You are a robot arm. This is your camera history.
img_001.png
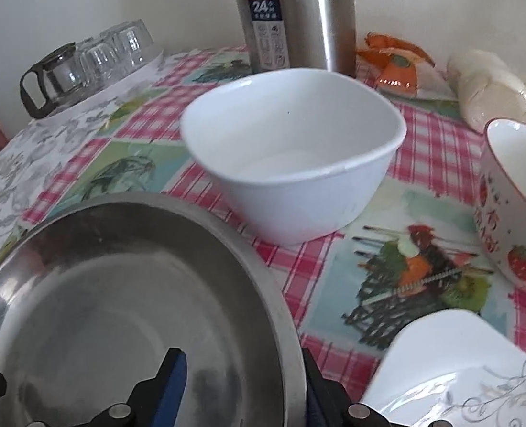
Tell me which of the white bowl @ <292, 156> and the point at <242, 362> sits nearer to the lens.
the point at <242, 362>
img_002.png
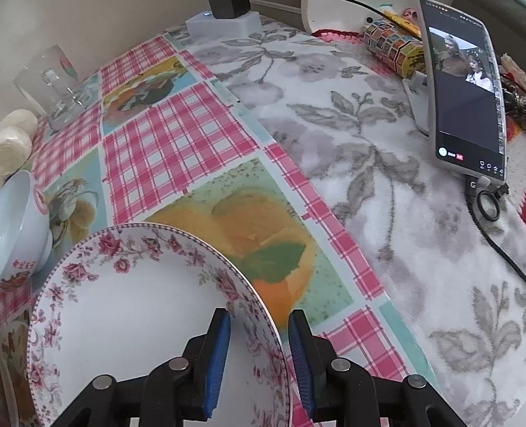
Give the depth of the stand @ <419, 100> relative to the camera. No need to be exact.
20 cm
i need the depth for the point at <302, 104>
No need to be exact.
20 cm
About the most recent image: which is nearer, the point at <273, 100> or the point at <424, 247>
the point at <424, 247>
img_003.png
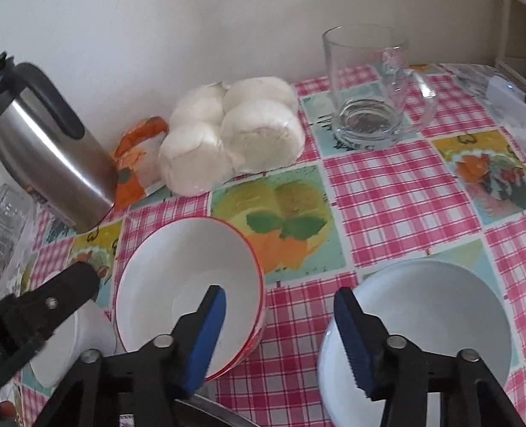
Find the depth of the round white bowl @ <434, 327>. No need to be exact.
12 cm
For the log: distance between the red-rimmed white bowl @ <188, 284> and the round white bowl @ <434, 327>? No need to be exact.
19 cm
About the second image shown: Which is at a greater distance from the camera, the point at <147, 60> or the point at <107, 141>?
the point at <147, 60>
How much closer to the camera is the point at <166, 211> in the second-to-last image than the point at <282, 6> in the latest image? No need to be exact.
12 cm
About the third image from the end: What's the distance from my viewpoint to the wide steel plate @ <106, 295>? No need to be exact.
15 cm
